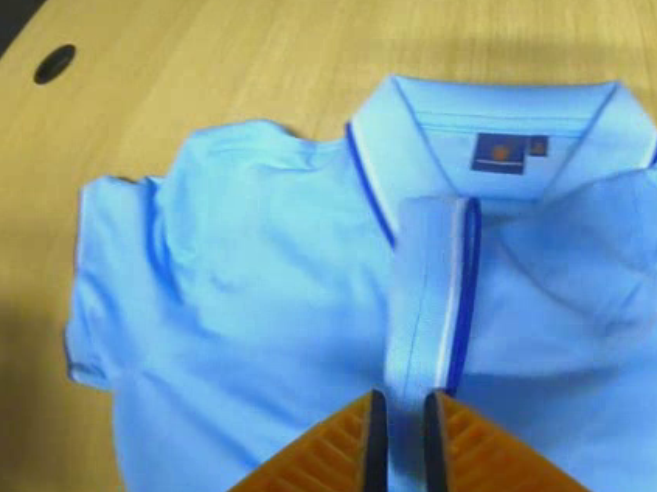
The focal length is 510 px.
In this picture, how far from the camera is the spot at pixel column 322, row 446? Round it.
Around 5 inches
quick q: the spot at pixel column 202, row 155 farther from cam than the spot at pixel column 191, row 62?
No
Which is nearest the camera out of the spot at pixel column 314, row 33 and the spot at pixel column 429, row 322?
The spot at pixel column 429, row 322
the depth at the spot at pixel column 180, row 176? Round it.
Around 12 inches
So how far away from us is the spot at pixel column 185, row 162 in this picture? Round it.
Around 12 inches
